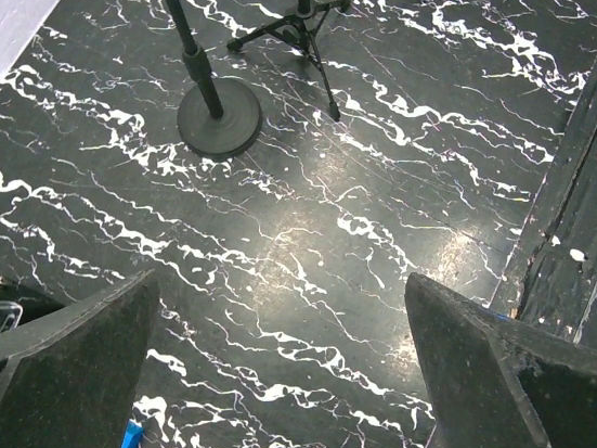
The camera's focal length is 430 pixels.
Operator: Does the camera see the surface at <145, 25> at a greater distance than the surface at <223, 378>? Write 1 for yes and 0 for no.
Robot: 1
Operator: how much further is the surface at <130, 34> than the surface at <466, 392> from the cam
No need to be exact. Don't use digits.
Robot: forty-nine centimetres
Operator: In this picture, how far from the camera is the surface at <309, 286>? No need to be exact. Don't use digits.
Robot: fifty centimetres
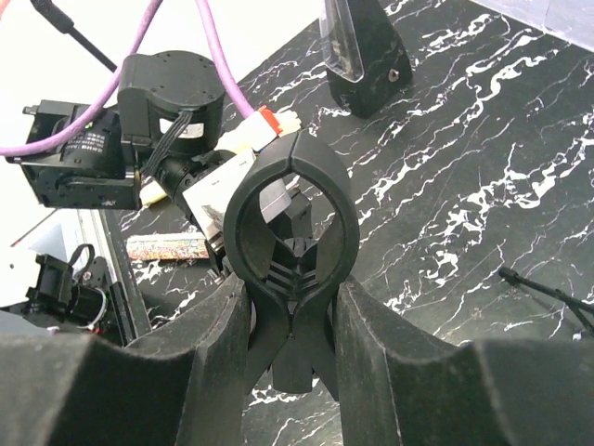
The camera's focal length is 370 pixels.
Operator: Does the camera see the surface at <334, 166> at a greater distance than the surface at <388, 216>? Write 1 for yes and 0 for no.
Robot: 0
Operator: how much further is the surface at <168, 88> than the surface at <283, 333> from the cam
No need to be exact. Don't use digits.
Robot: ten centimetres
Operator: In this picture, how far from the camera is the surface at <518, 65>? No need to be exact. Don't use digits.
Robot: forty-nine centimetres
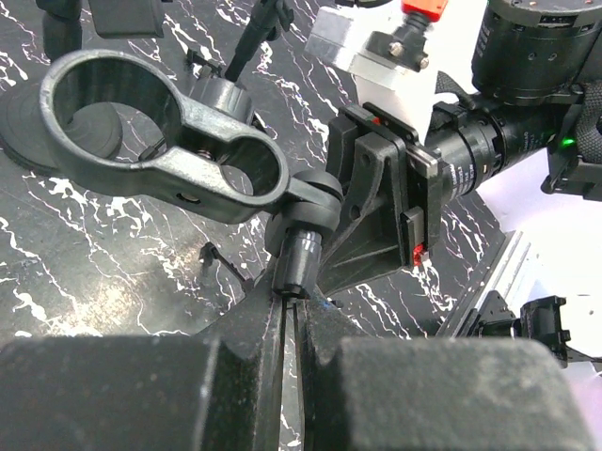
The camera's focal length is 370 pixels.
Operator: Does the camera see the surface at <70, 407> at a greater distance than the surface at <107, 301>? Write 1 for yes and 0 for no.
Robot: 0
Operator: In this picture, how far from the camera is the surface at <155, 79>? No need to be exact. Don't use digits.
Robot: nine centimetres
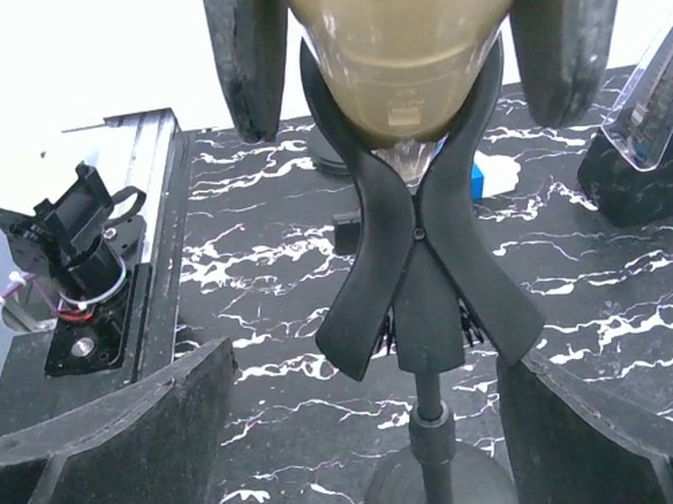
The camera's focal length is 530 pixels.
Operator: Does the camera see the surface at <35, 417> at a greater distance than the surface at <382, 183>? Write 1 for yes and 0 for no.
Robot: 1
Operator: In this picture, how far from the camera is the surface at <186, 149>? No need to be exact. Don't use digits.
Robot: seventy-one centimetres
